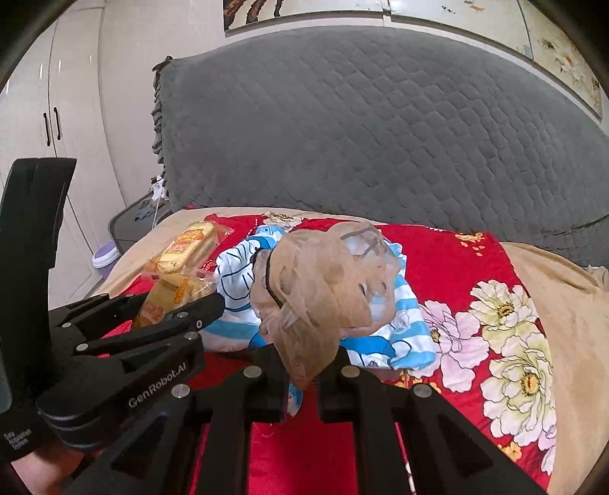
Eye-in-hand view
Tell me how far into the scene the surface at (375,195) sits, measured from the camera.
59.7 cm

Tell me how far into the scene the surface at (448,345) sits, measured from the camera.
27.8 cm

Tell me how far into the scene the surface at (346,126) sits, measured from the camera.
52.6 cm

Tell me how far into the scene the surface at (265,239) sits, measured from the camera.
46.3 cm

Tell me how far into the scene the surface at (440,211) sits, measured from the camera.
55.8 cm

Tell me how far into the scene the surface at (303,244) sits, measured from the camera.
9.5 cm

